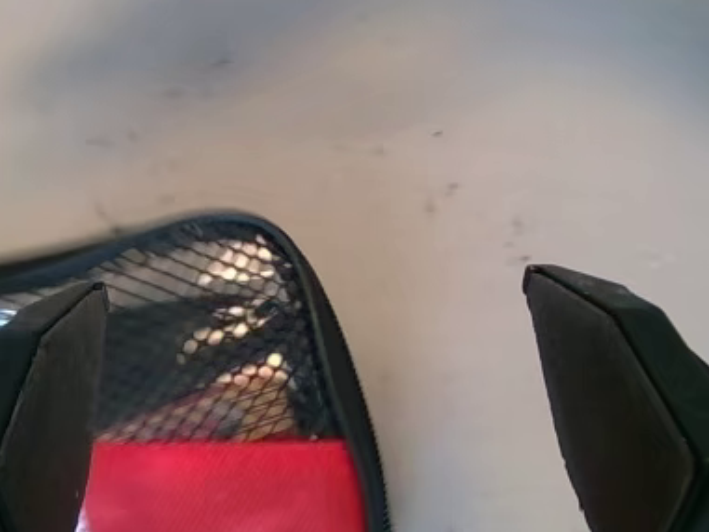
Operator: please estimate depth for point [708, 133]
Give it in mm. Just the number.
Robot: 276
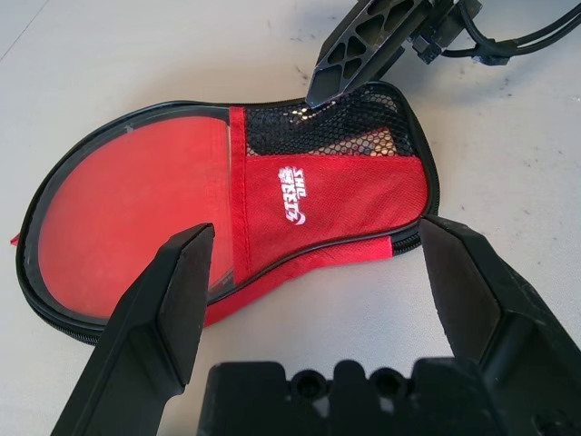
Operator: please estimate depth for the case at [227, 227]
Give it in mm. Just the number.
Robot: 212
